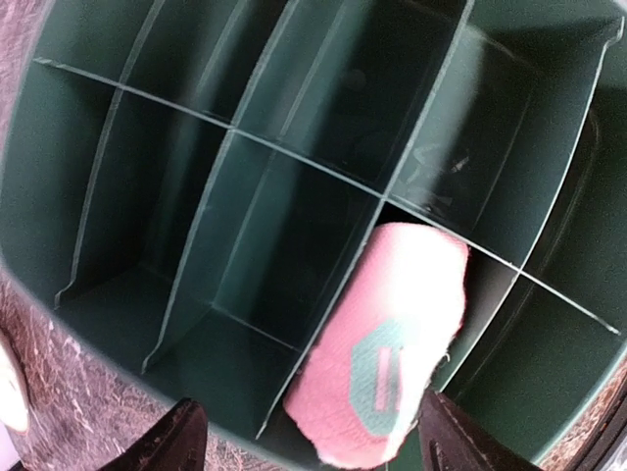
If the robot picked up the green compartment box at (197, 162), would it need to carry it left or right to reach the bundled pink sock? Answer: right
To get to the bundled pink sock, does the green compartment box at (197, 162) need to travel up or down in the frame? Answer: down
Moving the green compartment box at (197, 162) so it sits at the bundled pink sock: farther from the camera, or closer to the camera? Answer: closer
